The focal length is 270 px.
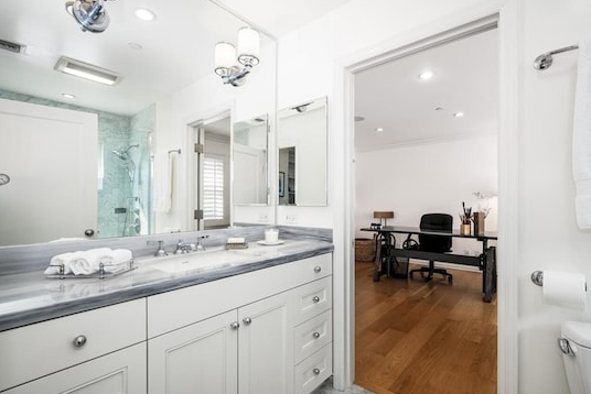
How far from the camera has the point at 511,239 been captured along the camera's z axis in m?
1.13

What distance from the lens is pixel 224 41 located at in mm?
1852

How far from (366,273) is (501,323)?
359cm

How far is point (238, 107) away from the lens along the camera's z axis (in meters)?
2.05

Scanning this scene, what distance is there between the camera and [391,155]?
593 centimetres

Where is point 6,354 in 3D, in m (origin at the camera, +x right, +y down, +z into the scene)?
(-0.69, 0.38, 0.70)

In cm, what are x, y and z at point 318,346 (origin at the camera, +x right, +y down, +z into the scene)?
(14, 88, 158)

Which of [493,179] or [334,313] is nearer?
[334,313]

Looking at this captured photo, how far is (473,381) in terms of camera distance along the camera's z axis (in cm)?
170

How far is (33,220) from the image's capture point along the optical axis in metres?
1.21

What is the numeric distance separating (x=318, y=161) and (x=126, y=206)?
114 cm

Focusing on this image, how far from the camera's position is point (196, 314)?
1.05m

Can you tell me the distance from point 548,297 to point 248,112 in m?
2.01

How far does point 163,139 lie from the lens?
1.63 m

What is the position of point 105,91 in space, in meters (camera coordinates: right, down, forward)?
(-0.91, -0.51, 1.41)

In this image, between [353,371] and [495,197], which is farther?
[495,197]

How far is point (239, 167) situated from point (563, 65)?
6.05 ft

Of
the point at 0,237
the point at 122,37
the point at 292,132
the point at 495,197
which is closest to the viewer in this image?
the point at 0,237

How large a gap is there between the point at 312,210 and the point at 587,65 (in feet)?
4.85

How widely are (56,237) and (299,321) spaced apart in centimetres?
118

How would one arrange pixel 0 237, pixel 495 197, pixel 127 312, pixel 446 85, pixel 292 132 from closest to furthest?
1. pixel 127 312
2. pixel 0 237
3. pixel 292 132
4. pixel 446 85
5. pixel 495 197

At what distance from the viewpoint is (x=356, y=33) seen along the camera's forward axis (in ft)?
5.62

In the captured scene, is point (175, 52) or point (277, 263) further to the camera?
point (175, 52)
